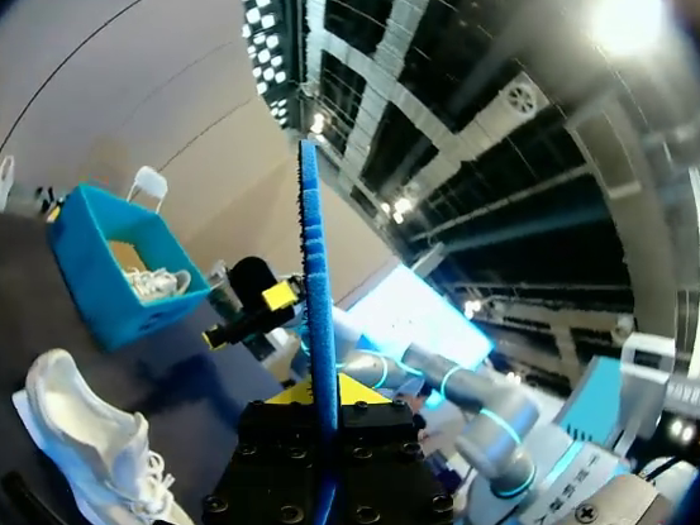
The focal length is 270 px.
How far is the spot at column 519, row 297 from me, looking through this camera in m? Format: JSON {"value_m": 5.79}
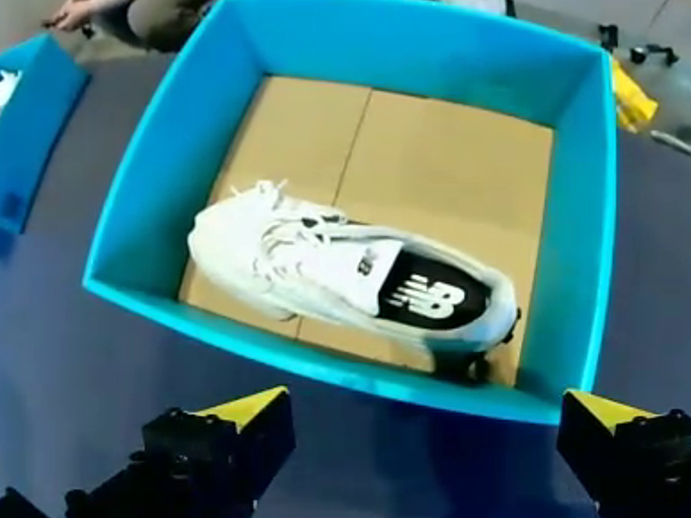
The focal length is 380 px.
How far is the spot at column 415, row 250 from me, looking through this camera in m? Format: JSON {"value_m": 0.28}
